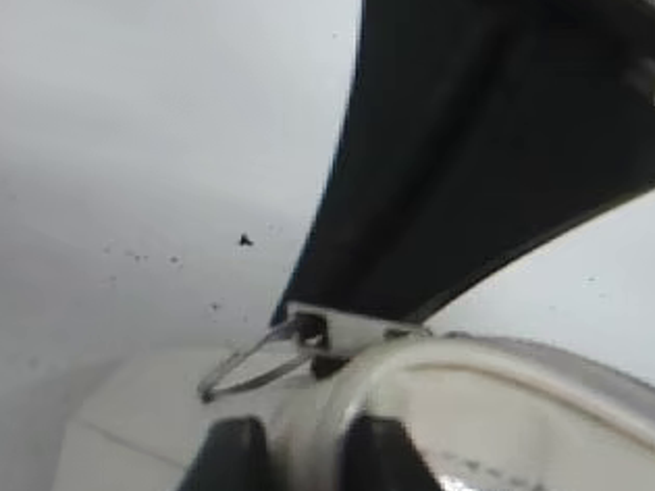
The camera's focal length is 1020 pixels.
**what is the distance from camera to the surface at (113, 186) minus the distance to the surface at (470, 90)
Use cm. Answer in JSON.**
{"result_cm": 12.0}

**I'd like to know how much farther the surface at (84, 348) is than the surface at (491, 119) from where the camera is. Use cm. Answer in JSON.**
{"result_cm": 11.2}

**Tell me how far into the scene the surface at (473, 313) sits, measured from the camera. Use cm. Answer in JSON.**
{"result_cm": 29.2}

